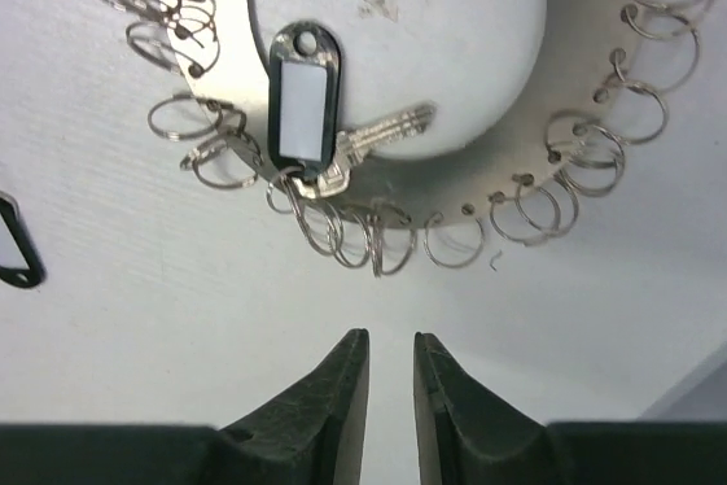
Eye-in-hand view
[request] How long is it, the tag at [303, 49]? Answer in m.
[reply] 0.049m
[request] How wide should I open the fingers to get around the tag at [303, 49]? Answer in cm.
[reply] 2.1cm
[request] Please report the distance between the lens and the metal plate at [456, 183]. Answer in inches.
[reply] 6.9in
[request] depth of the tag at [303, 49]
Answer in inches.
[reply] 6.1in
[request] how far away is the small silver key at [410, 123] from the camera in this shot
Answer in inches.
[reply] 6.5in
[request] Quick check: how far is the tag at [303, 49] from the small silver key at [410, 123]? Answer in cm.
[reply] 3.9cm
